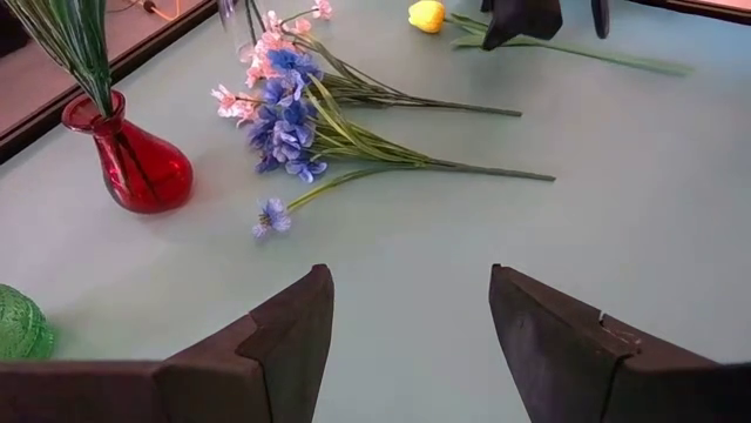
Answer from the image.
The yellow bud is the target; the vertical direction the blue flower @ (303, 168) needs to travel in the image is up.
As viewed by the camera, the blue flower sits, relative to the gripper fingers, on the left.
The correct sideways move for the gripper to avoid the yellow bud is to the left.
